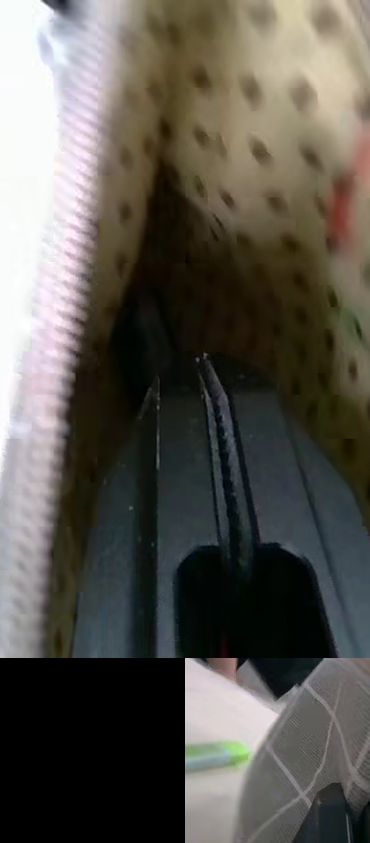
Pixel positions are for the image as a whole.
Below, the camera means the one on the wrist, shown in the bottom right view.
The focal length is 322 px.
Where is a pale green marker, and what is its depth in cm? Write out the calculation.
Position in the image: (198, 754)
Opposite edges: (198, 743), (200, 770)
Apparent size = √((200 - 198)² + (770 - 743)²) = 27 px
Actual size ≈ 2.4 cm
Depth = focal length × actual size / apparent size = 322 × 2.4 / 27 = 28.6 cm
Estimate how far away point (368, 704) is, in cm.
8.0
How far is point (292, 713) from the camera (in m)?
0.158
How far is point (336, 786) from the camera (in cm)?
8.5
